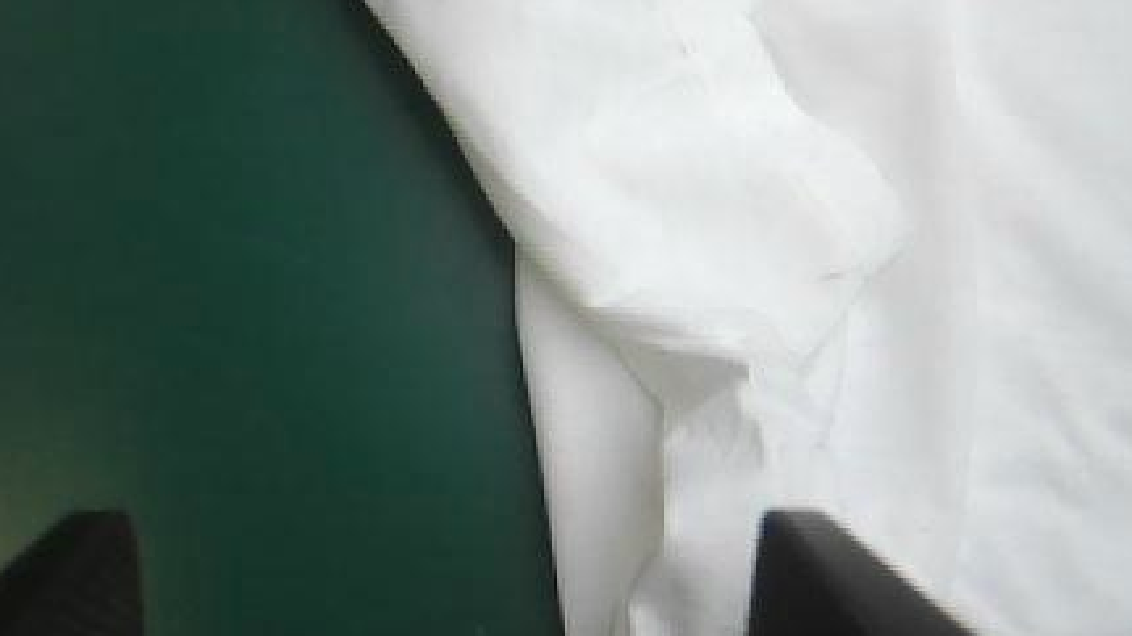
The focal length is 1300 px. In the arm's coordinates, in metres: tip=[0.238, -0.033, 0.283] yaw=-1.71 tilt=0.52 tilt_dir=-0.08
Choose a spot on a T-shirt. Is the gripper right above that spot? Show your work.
T-shirt: pixel (847, 30)
Where the gripper would land: (480, 518)
Gap right in the image ≈ 0.097 m
Gap up in the image ≈ 0.121 m
Image right, in the arm's axes = (cos(yaw), sin(yaw)) = (cos(-1.71), sin(-1.71)) = (-0.139, -0.990)
Image up, in the arm's axes = (-sin(yaw), cos(yaw)) = (0.990, -0.139)
Move = gap right · image right + gap up · image up = 0.097 · (-0.139, -0.990) + 0.121 · (0.990, -0.139) = (0.106, -0.113) m
New position = tip + move = (0.238, -0.033) + (0.106, -0.113) = (0.344, -0.146) m
Length of the move = √(0.106² + (-0.113)²) = 0.155 m
Lined up (within 0.02 m)? 0.155 ≥ 0.02, so no
